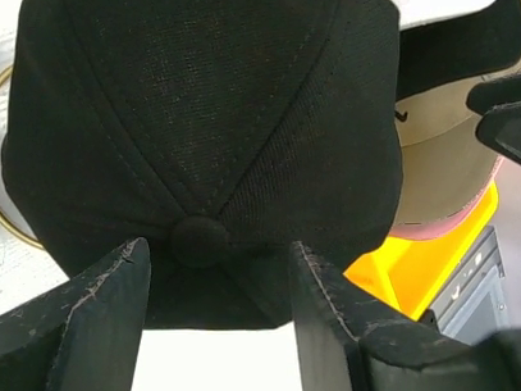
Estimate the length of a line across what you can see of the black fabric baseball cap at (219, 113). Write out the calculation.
True size ≈ 13.0 cm
Opposite edges: (8, 118), (393, 110)
Size in the image = √((393 − 8)² + (118 − 110)²) = 385 px
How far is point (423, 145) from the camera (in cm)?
45.0
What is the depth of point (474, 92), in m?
0.25
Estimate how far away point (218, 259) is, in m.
0.15
